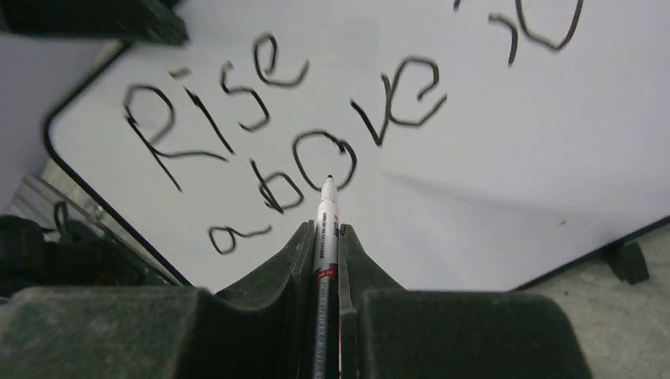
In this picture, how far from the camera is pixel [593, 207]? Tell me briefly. The distance from the camera to pixel [593, 207] is 0.237 m.
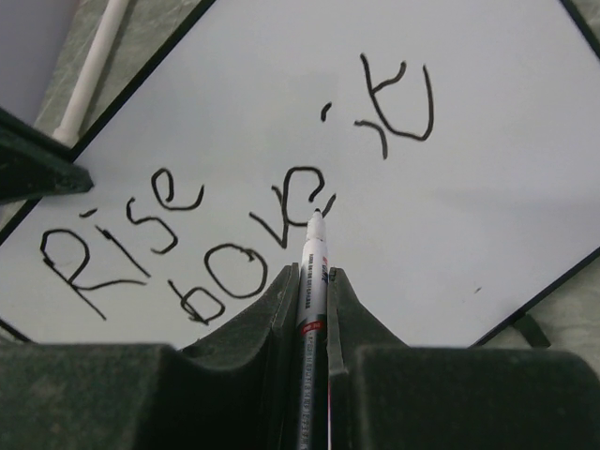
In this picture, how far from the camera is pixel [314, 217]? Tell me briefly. The distance from the camera to pixel [314, 217] is 0.182 m.
